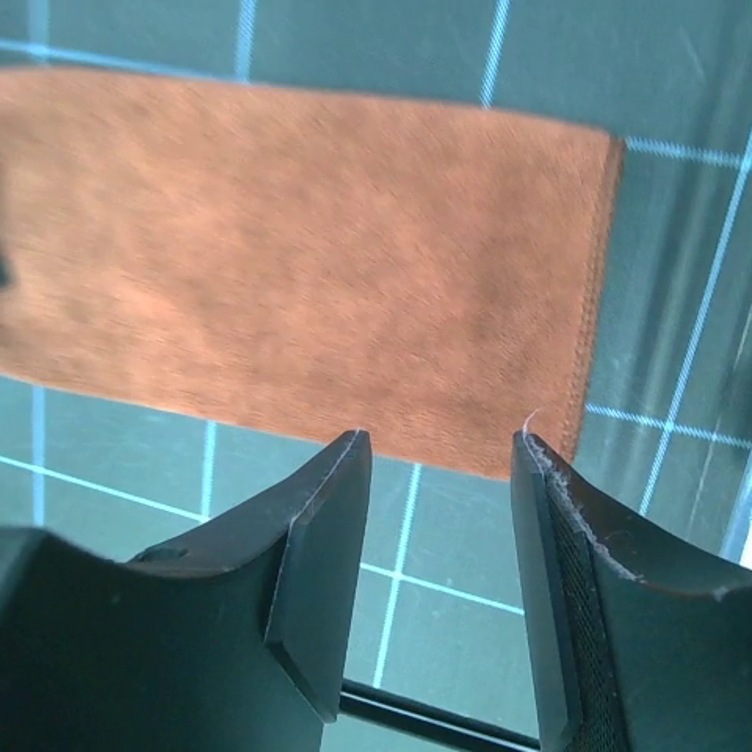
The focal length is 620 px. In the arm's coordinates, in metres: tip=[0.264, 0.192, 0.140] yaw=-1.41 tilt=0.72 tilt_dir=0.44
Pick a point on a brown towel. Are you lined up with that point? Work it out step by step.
Brown towel: pixel (298, 262)
Spot straight below the gripper: (504, 369)
Error right in the picture ≈ -0.090 m
Error up in the picture ≈ 0.044 m
Picture right, in the arm's axes = (cos(yaw), sin(yaw)) = (cos(-1.41), sin(-1.41)) = (0.160, -0.987)
Picture up, in the arm's axes = (-sin(yaw), cos(yaw)) = (0.987, 0.160)
Move = error right × picture right + error up × picture up = -0.090 × (0.160, -0.987) + 0.044 × (0.987, 0.160) = (0.029, 0.096) m
Target = tip + move = (0.264, 0.192) + (0.029, 0.096) = (0.293, 0.288) m
Length of the move = √(0.029² + 0.096²) = 0.100 m
Lined up (within 0.02 m)? 0.100 ≥ 0.02, so no
